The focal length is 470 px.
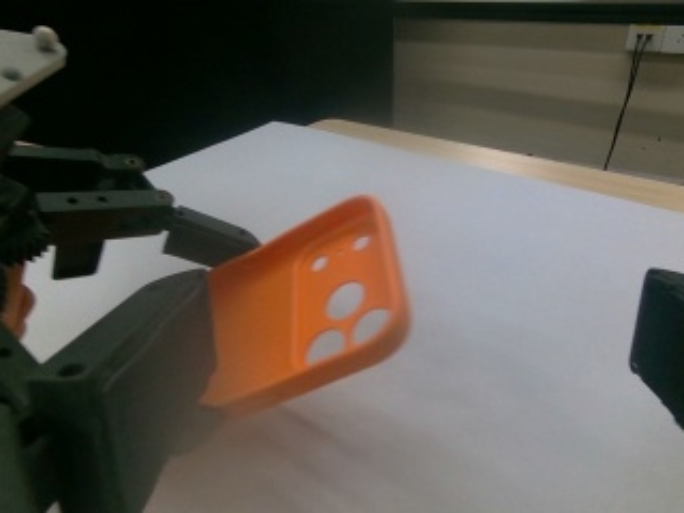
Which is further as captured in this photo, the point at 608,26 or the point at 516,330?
the point at 608,26

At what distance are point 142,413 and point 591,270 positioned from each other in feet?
0.981

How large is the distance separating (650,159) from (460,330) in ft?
4.390

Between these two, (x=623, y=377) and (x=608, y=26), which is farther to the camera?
(x=608, y=26)

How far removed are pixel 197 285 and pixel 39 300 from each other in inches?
12.17

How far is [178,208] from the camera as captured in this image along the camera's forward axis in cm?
20.8

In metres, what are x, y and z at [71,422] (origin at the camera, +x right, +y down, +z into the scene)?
(-0.033, 0.020, 0.059)

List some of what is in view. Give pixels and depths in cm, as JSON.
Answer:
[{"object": "case", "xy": [313, 306], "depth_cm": 17.9}]

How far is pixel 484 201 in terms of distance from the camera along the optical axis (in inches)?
15.27

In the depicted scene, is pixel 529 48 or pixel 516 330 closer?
pixel 516 330

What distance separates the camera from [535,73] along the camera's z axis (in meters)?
1.352

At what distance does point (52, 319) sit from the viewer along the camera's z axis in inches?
12.45

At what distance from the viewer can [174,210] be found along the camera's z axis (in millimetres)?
207

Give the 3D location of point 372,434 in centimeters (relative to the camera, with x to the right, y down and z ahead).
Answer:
(1.5, 8.3, 21.5)

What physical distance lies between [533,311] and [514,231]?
9.2 cm

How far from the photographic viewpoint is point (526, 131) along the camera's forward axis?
145.5cm

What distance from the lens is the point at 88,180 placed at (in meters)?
0.196

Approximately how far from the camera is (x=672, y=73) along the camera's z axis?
1139 mm
